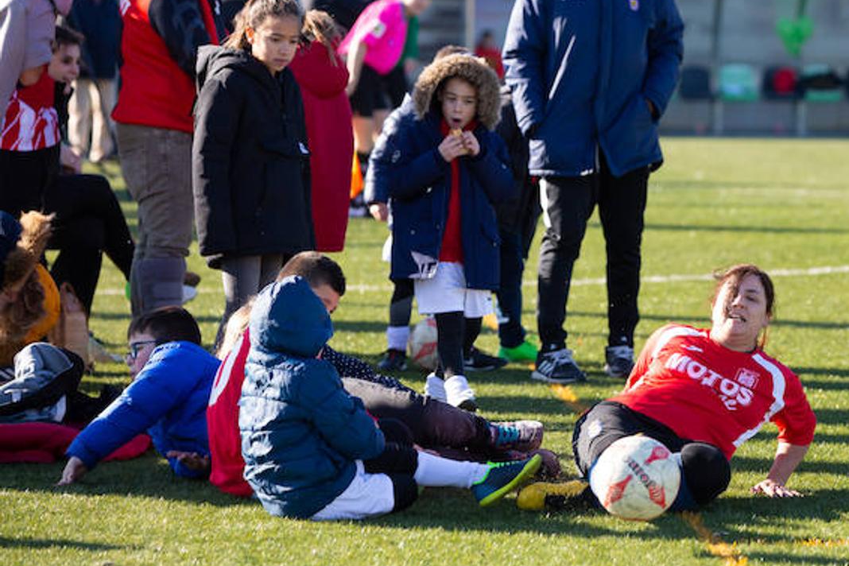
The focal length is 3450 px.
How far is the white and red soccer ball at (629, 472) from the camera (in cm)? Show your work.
Edge pixels: (589, 477), (681, 477)
Physical span ~ 29.5 cm
Span in pixels = 681 - 589 = 92 px
Distance from the camera = focal length * physical span / span in pixels = 3450 * 29.5 / 92 = 1106.2 cm
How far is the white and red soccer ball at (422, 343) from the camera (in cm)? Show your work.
Edge pixels: (425, 316), (425, 369)
Physical span ~ 25.0 cm
Span in pixels = 369 - 316 = 53 px
Distance from the camera = focal length * physical span / span in pixels = 3450 * 25.0 / 53 = 1627.4 cm
